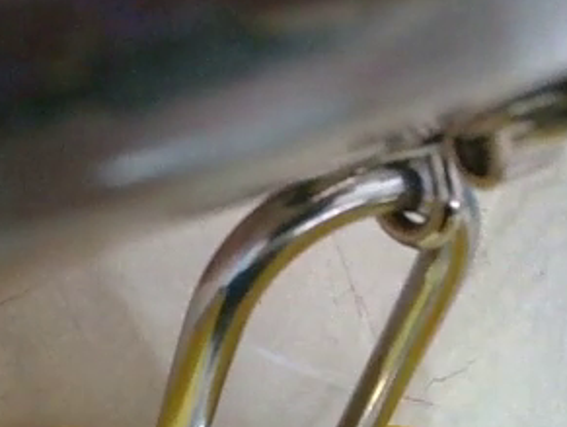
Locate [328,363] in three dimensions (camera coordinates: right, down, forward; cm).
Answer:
(0.6, 2.1, 11.1)

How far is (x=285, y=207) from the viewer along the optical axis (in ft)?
0.196

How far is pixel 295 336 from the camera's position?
0.108 meters

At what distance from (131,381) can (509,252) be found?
2.60 inches

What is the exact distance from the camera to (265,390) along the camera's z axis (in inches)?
4.15

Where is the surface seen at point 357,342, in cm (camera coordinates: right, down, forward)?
(1.0, 1.8, 11.3)

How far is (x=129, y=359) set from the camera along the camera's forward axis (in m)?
0.096

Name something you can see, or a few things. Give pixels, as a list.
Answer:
- hasp (515, 117)

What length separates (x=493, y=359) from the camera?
0.125 m

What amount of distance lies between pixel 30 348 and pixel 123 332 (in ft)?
0.039

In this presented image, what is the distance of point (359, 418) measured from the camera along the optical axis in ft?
0.262

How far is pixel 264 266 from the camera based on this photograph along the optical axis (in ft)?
0.200

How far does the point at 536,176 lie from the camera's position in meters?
0.133
